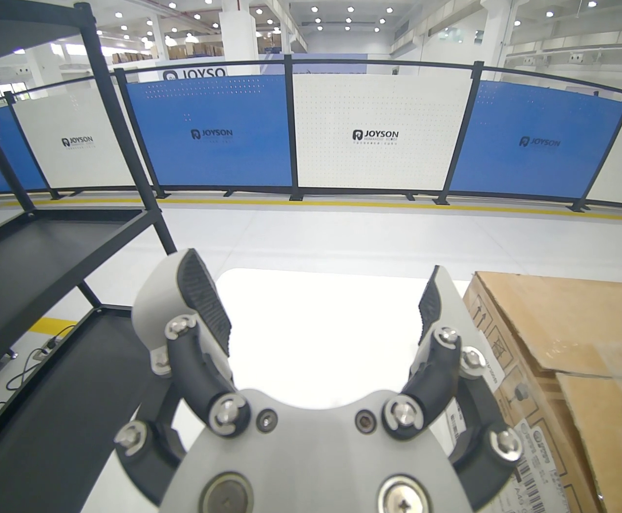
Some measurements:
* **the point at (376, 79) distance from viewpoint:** 69 inches.
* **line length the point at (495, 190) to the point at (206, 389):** 112 inches.
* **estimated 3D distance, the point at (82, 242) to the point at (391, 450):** 22 inches.
